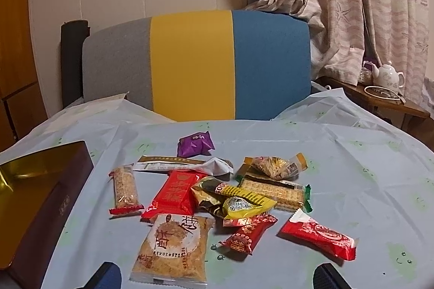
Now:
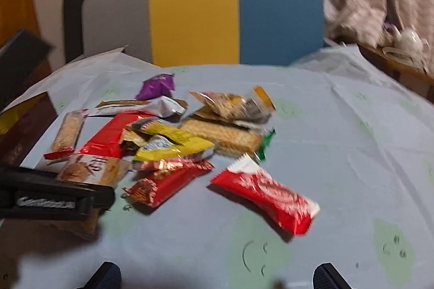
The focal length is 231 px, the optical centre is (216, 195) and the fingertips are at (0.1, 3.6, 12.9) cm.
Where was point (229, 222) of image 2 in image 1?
[301, 259]
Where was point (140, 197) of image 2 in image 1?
[238, 248]
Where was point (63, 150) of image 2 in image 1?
[131, 206]
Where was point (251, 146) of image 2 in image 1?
[301, 201]
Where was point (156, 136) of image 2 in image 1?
[235, 198]
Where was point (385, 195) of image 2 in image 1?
[390, 224]
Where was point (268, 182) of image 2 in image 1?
[321, 228]
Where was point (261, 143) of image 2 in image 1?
[305, 198]
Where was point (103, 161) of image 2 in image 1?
[194, 220]
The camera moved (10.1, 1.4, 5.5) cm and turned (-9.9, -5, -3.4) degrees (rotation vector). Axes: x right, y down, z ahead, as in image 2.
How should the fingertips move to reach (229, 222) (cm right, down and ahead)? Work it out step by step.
Match in image 1: (301, 259)
Lens distortion: too large to triangulate
Estimated depth: about 17.9 cm
Right of the camera = (x - centre x) * depth / focal length = (229 - 216) * 17.9 / 231 = 1.0 cm
Down from the camera = (y - centre y) * depth / focal length = (222 - 195) * 17.9 / 231 = 2.1 cm
Offset = (right, down, depth) - fingertips = (1.0, 2.1, 17.9) - (0.1, 3.6, 12.9) = (0.9, -1.5, 5.0) cm
Between the fingers? no
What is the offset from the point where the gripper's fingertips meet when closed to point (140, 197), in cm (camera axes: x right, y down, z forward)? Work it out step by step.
Match in image 1: (238, 248)
Lens distortion: small
Corrected for the turn = (238, 248) rotated by (9.9, 5, 3.4) degrees = (256, 209)
Parallax in x = 256 - 140 = 116 px
Pixels from centre = 256 - 216 = 40 px
Depth = (focal length * move right - pixels from centre * move ahead) / parallax = (231 * 10.1 - 40 * 5.5) / 116 = (2333.1 - 220) / 116 = 2113.1 / 116 = 18.2 cm
Right of the camera: about -6.2 cm
Down from the camera: about 0.1 cm
Offset = (right, down, depth) - fingertips = (-6.2, 0.1, 18.2) - (0.1, 3.6, 12.9) = (-6.3, -3.5, 5.3) cm
Between the fingers? no
